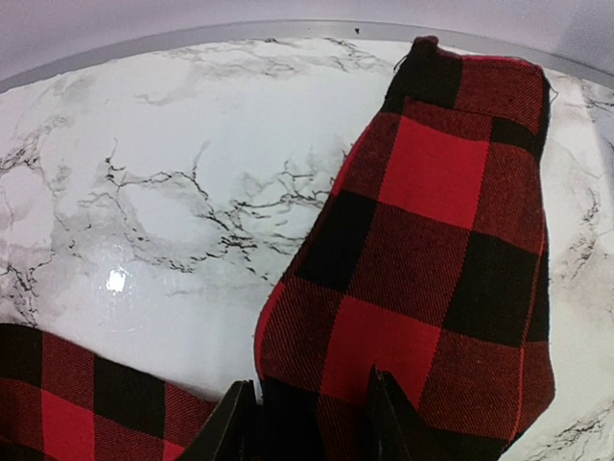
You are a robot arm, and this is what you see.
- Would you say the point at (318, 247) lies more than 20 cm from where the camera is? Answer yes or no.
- No
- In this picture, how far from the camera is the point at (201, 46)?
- Around 15.9 cm
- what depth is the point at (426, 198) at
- Around 11.9 cm
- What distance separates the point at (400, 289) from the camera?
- Around 11.2 cm
